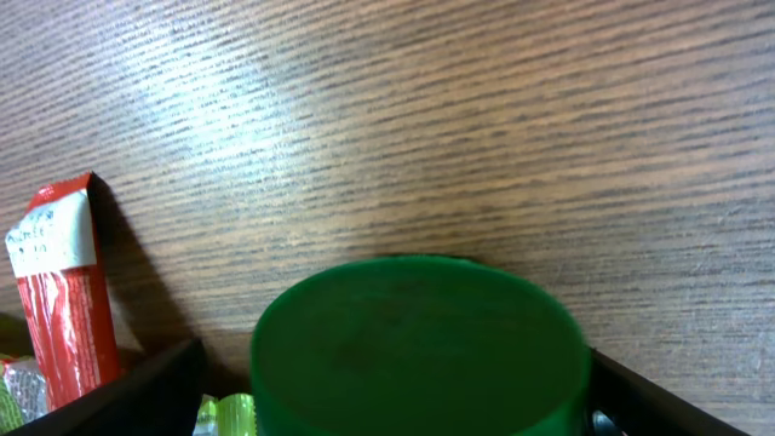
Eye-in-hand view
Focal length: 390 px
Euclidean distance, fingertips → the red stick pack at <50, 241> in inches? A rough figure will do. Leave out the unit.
4

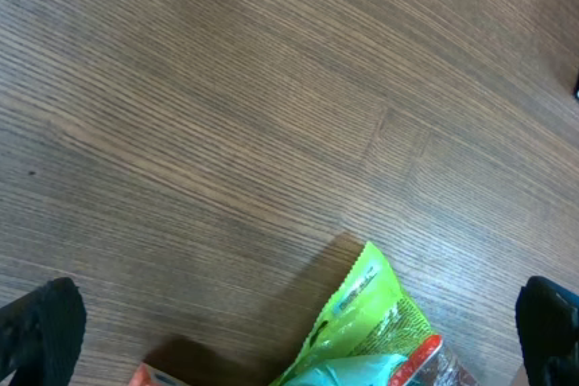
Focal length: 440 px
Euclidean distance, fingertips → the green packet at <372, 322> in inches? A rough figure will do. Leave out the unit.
7

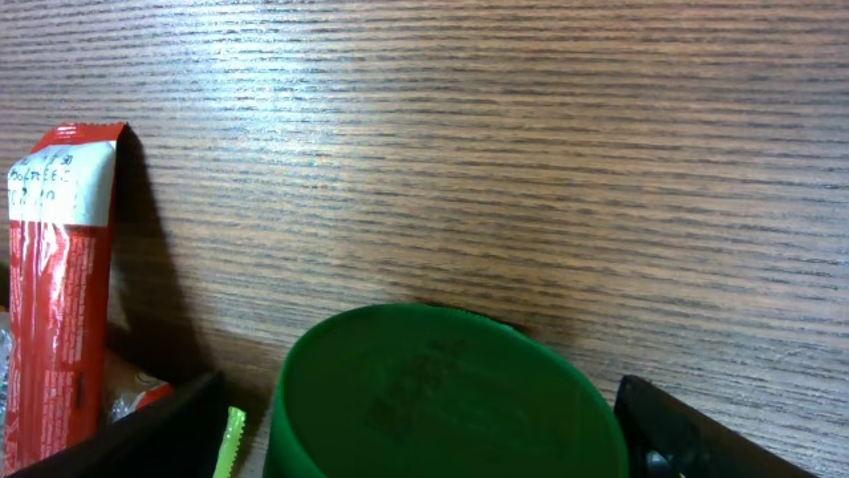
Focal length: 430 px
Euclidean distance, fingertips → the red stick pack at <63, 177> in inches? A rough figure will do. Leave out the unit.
4

